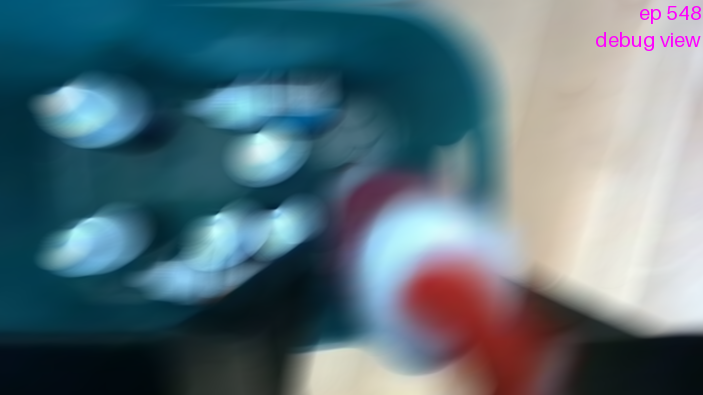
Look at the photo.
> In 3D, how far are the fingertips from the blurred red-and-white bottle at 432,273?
Estimated at 4.5 cm.
